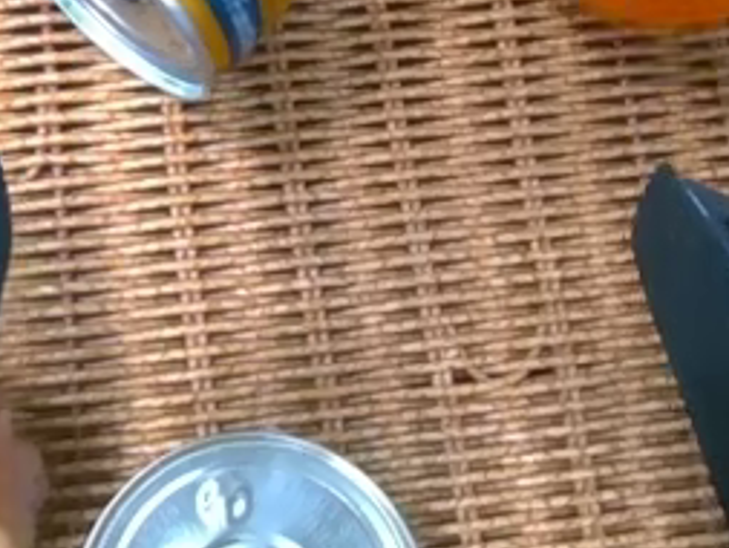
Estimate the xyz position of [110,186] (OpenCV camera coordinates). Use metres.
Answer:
(-0.063, -0.022, 0.225)

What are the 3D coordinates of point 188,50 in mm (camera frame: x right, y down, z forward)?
(-36, -46, 188)

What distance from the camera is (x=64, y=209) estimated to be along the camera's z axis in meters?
0.22

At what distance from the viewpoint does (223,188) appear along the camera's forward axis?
0.755ft

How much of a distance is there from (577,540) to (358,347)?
0.224 ft

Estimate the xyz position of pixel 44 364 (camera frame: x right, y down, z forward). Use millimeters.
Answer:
(-76, 21, 214)

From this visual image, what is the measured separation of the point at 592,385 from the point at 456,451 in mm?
38

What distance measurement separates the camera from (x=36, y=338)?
0.703 ft

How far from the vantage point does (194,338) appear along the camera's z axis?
0.22 metres

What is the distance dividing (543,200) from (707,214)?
0.397 ft

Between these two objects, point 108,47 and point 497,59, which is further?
point 497,59

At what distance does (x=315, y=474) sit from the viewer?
178 mm

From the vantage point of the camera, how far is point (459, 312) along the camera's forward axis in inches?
9.29

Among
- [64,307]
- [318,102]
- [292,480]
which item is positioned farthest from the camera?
[318,102]

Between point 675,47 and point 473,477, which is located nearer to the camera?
point 473,477

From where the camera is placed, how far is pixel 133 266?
0.22 metres

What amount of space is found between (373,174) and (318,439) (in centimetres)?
6.7

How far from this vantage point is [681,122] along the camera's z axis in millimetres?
251

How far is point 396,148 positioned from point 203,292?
0.06 m

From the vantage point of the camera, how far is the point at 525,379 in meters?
0.23

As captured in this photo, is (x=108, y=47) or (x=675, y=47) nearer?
(x=108, y=47)

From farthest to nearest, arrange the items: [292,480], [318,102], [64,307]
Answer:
1. [318,102]
2. [64,307]
3. [292,480]

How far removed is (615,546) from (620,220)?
7.9 centimetres
